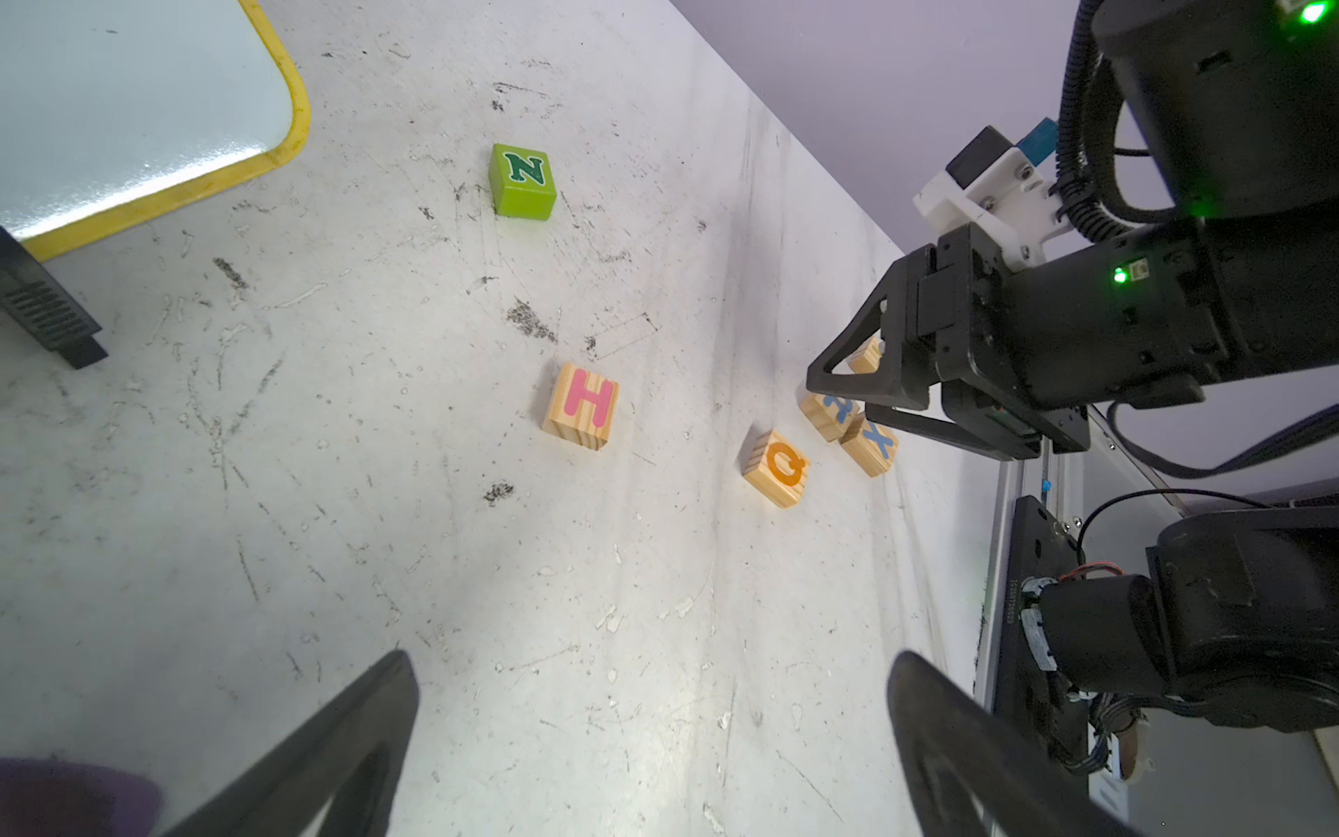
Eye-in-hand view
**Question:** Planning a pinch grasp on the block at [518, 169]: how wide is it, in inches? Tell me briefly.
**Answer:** The block at [518, 169] is roughly 1.3in across.

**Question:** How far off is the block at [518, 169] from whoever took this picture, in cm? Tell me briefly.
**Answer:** The camera is separated from the block at [518, 169] by 24.7cm.

